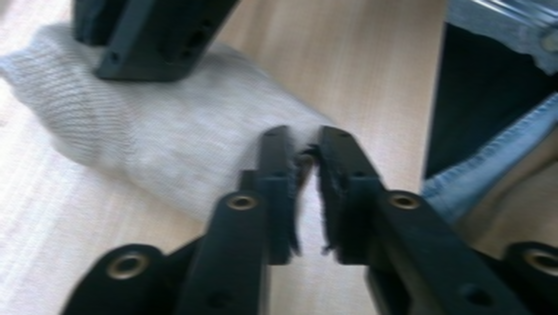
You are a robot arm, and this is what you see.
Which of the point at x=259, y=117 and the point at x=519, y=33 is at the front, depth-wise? point at x=259, y=117
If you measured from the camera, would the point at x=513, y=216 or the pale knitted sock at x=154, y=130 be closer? pale knitted sock at x=154, y=130
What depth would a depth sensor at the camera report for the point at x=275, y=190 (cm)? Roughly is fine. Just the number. 6
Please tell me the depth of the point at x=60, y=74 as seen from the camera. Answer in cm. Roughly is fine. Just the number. 8
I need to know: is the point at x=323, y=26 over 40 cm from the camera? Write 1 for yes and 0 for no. 0
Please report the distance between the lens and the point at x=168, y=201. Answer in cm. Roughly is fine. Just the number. 9
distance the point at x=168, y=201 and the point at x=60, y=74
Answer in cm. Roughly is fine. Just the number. 4
